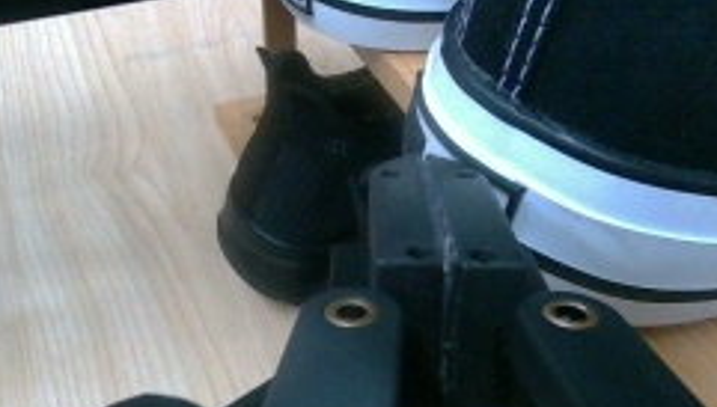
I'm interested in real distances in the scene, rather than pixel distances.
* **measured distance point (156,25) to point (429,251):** 48.5 cm
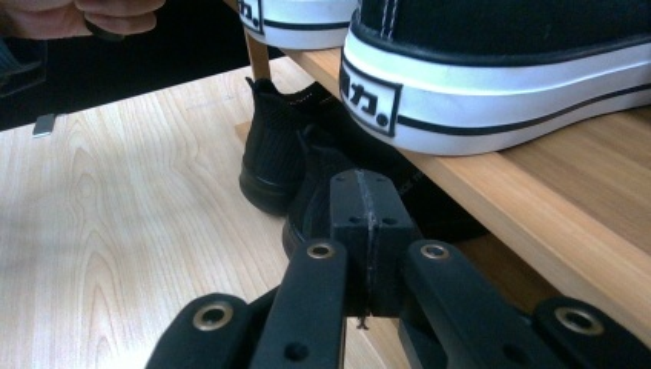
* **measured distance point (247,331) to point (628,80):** 15.0 cm
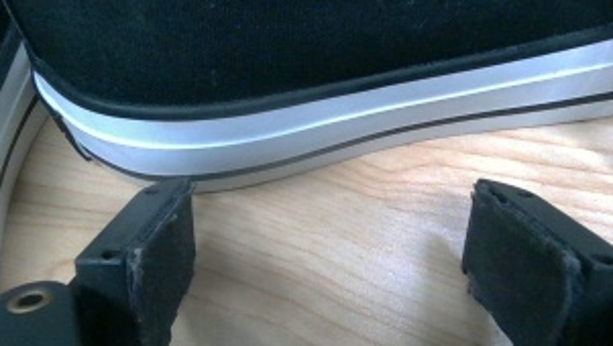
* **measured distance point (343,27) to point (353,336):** 8.3 cm
